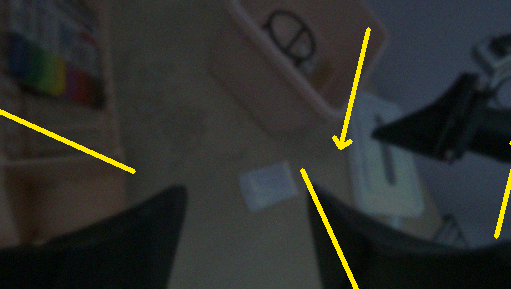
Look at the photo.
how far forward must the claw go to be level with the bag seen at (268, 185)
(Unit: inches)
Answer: 5.9 inches
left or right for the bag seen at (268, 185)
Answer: right
